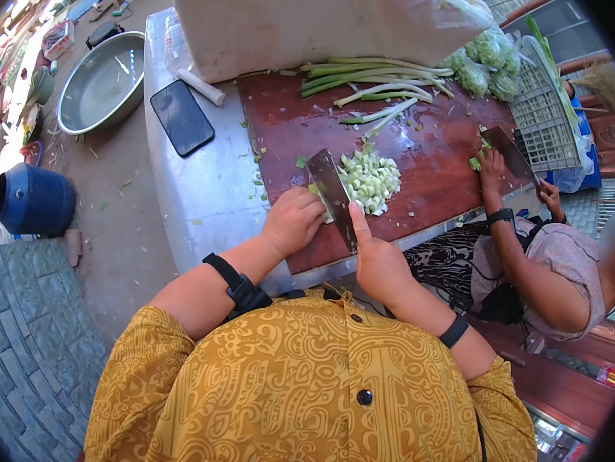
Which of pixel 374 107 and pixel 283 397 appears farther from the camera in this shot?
pixel 374 107

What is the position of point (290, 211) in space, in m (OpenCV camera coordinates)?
(-0.025, -0.028, 0.347)

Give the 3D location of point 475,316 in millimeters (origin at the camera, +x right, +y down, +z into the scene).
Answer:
(508, 250, 544)

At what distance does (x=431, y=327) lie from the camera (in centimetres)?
25.4

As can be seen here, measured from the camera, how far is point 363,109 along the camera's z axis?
435mm

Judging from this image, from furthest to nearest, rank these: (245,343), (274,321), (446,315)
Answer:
1. (446,315)
2. (274,321)
3. (245,343)

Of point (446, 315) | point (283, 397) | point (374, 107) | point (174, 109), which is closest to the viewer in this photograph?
point (283, 397)

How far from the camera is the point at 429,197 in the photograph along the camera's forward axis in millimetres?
475

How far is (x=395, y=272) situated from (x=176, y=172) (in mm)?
388

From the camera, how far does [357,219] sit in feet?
1.06

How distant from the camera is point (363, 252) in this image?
1.019ft

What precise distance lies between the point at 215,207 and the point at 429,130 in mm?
505

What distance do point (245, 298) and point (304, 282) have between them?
135mm

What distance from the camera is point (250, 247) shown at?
0.33 metres

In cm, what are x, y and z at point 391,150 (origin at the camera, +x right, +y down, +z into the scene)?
(17.7, -16.5, 45.2)

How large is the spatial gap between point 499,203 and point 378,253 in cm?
43.1

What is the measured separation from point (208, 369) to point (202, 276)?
0.14 meters

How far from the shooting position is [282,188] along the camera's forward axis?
406 millimetres

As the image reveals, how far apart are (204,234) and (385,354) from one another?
0.33 m

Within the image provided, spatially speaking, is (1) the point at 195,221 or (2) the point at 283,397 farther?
(1) the point at 195,221

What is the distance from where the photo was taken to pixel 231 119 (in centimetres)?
39.1

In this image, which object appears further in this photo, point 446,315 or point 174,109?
point 174,109

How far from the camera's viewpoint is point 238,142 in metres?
0.39
